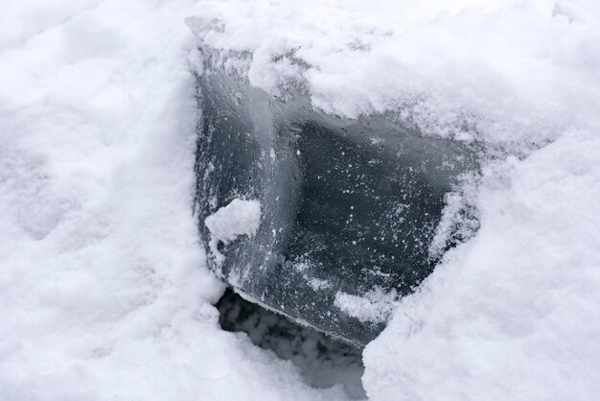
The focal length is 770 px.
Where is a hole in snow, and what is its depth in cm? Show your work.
Position in the image: (296, 344)
Endpoints: (218, 302), (365, 394)
Apparent size = √((365 - 218)² + (394 - 302)²) = 173 px
True size ≈ 23.6 cm
Depth = focal length × true size / apparent size = 770 × 23.6 / 173 = 105.0 cm
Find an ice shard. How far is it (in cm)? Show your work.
Position in the image: (319, 201)
Endpoints: (198, 104), (428, 273)
Apparent size = √((428 - 198)² + (273 - 104)²) = 285 px
True size ≈ 30.3 cm
Depth = focal length × true size / apparent size = 770 × 30.3 / 285 = 81.9 cm
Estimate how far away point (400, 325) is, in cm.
75.0
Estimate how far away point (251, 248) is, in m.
0.87
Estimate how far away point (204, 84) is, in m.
0.94
